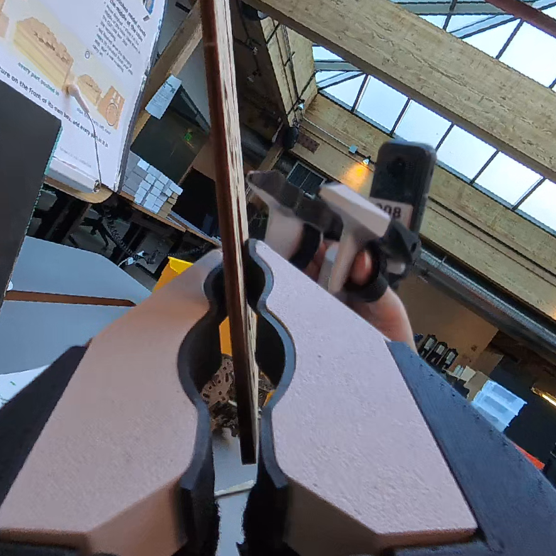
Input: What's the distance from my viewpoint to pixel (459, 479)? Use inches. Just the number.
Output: 2.8
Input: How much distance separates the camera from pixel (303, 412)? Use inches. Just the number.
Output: 3.2
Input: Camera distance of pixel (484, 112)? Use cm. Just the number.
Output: 449.0
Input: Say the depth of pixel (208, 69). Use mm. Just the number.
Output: 101
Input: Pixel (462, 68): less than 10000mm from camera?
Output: yes
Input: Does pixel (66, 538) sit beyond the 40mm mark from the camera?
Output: yes
